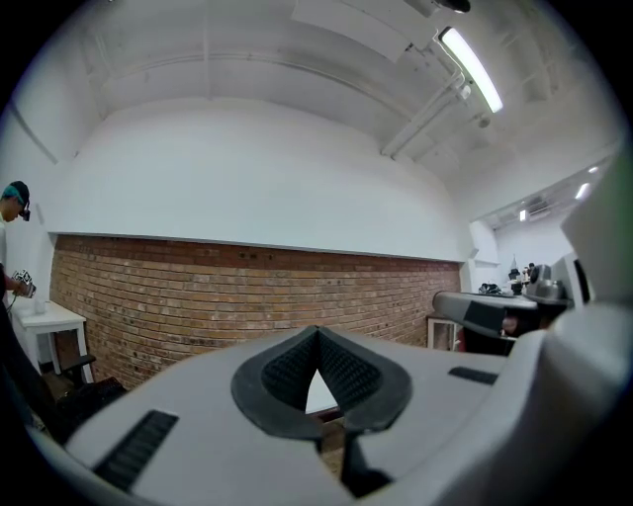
I'd like the distance from the camera to the brick wall near (x=198, y=288). Use a full sentence. From the look of it, the brick wall near (x=198, y=288) is 32 inches from the camera.
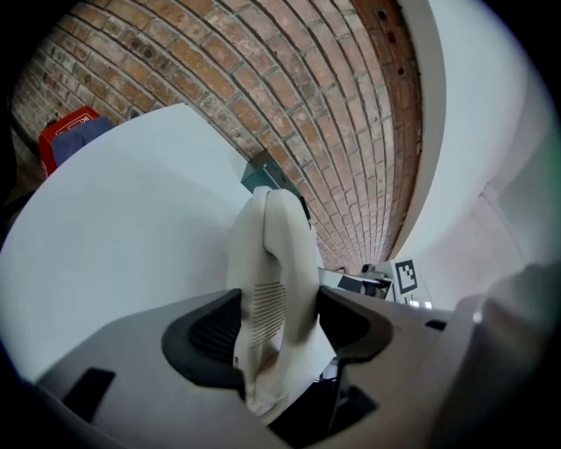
I'd like the distance from the camera to the surface at (x=186, y=166). Use a full sentence. From the look of it, the surface at (x=186, y=166) is 7 inches from the camera.
